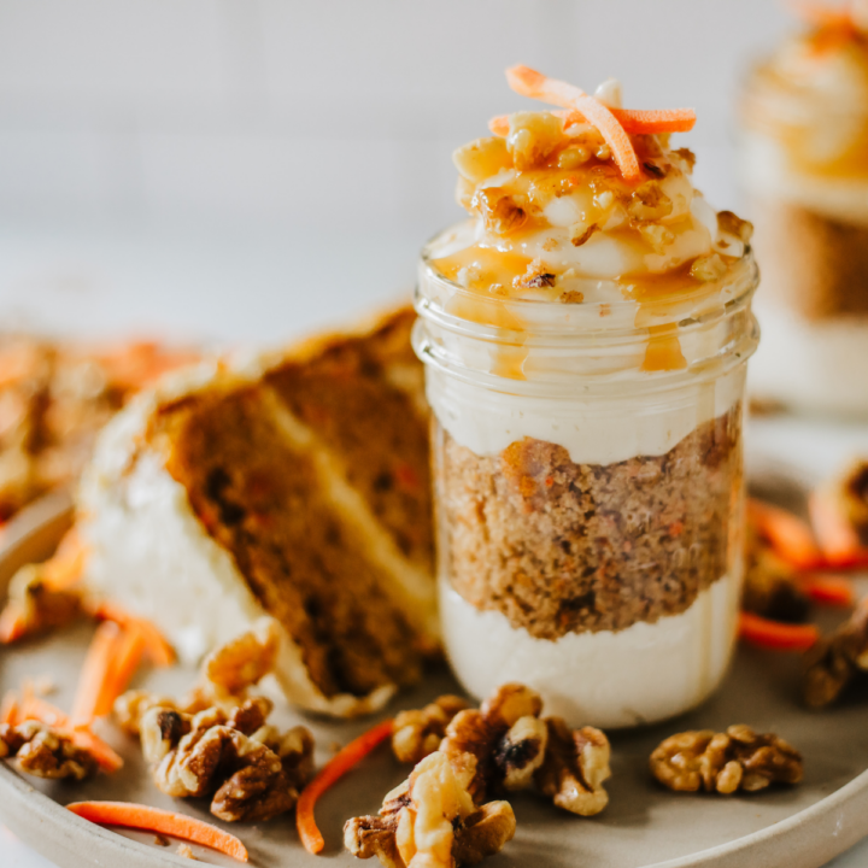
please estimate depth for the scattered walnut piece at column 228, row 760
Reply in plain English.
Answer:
The camera is 32.7cm from the scattered walnut piece at column 228, row 760.
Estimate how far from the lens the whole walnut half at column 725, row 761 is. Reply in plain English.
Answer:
It's roughly 32.8cm from the lens.
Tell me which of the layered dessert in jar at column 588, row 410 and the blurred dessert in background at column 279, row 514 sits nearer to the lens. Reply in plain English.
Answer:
The nearer one is the layered dessert in jar.
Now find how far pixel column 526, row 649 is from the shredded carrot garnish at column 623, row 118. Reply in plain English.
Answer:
I get 11.2cm.
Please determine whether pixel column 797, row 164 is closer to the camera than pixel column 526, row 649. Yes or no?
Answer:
no
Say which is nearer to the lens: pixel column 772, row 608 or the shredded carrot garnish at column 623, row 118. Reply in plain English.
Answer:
Looks like the shredded carrot garnish at column 623, row 118.
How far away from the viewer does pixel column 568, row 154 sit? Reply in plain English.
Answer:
The camera is 31.8cm from pixel column 568, row 154.
